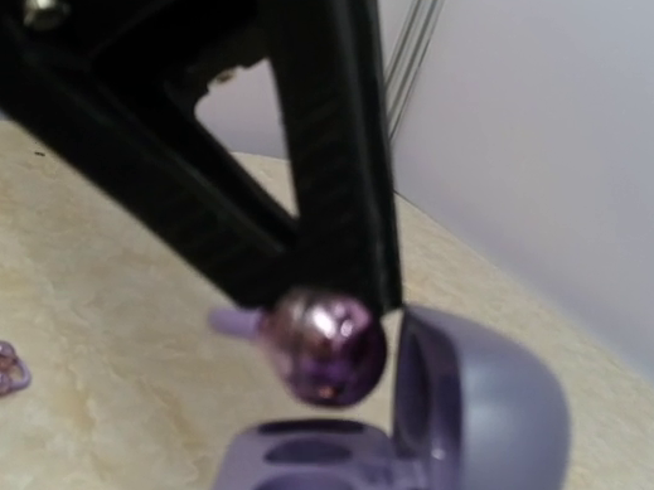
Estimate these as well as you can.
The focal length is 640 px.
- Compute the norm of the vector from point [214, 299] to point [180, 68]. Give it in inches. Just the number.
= 13.6
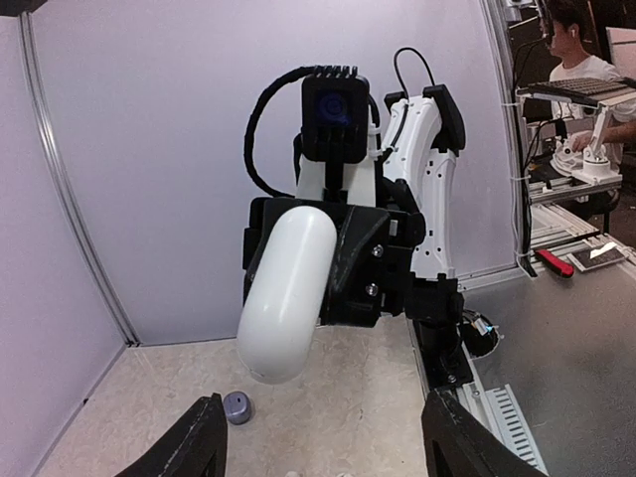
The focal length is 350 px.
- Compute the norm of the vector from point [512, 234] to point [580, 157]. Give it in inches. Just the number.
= 29.1
